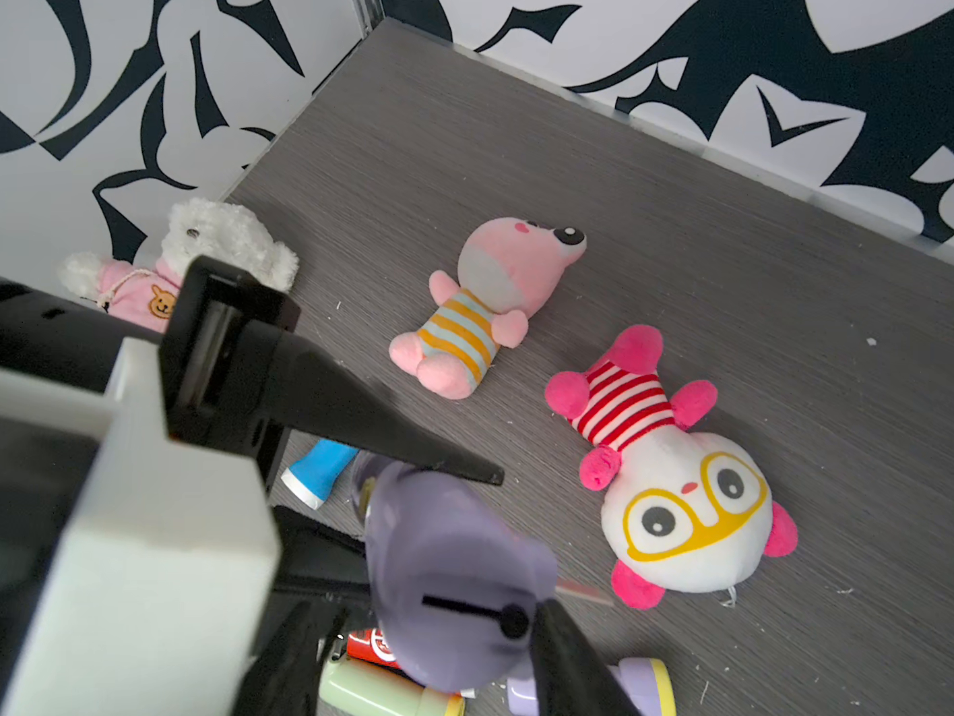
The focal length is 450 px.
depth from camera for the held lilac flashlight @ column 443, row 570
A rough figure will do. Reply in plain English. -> The depth is 4 inches.
